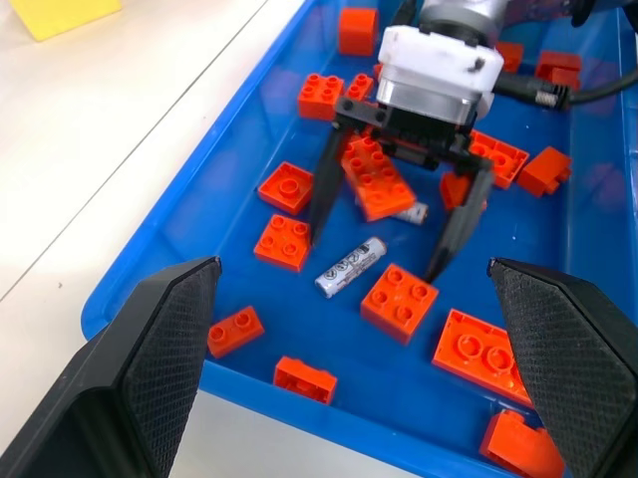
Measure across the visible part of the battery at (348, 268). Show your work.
Actual span ≈ 4.5 cm
Endpoints: (322, 289), (383, 242)
Apparent span = √((383 − 322)² + (289 − 242)²) = 77 px
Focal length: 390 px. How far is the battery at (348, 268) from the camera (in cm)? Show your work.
Distance from the camera = focal length × actual span / apparent span = 390 × 4.5 / 77 = 22.8 cm
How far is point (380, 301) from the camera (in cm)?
20.6
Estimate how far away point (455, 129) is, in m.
0.20
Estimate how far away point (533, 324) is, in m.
0.08
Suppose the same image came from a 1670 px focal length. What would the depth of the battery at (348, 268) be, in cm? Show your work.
Distance from the camera = focal length × actual span / apparent span = 1670 × 4.5 / 77 = 97.6 cm
